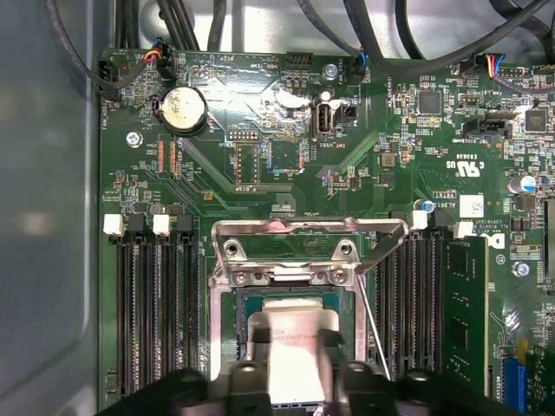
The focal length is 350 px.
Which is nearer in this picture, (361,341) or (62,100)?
(62,100)

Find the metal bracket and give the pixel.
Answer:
[298, 226]

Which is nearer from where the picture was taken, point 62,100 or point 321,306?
point 62,100

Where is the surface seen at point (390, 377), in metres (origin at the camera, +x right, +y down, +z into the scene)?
(0.057, 0.082, 0.170)

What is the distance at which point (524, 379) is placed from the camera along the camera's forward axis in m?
0.167

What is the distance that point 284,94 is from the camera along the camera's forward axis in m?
0.170

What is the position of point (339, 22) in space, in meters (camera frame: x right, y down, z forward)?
(0.035, -0.104, 0.186)

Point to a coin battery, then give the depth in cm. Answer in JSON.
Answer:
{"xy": [183, 109], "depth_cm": 16.0}

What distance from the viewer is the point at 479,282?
0.145m

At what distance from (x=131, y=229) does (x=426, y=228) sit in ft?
0.443

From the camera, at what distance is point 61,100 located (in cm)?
13.6

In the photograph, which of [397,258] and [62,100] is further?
[397,258]

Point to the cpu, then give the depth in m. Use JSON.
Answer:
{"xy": [290, 336], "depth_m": 0.159}

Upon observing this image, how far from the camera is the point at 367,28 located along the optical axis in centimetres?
13.1

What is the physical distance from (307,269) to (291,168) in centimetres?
5.0

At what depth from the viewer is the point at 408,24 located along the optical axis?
0.619 ft

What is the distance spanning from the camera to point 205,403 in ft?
0.306

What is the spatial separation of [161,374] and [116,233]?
0.071 m

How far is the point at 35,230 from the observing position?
0.394 feet

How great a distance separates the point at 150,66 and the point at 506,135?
0.183 meters
